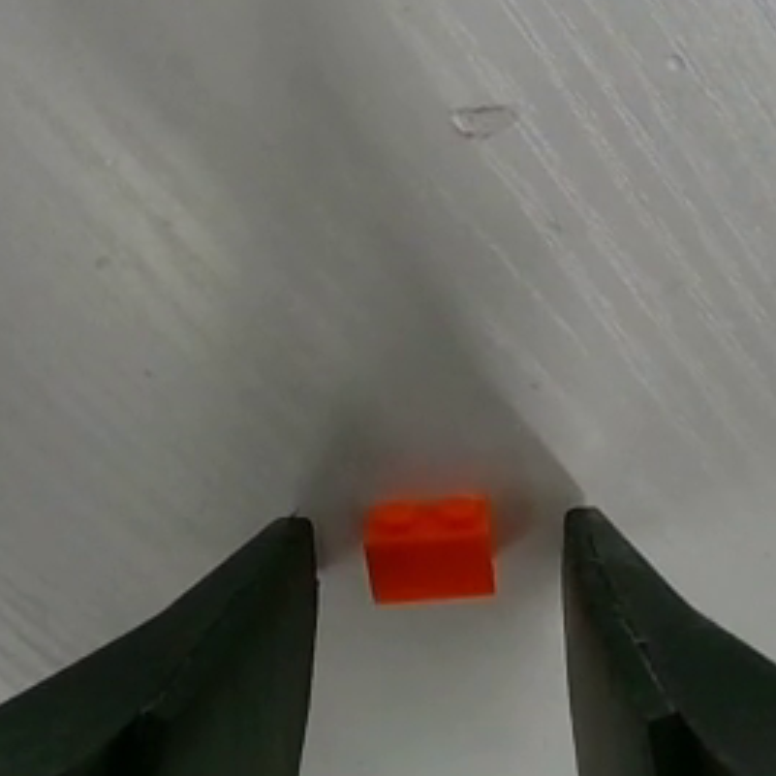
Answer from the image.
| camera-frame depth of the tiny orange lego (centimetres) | 14 |
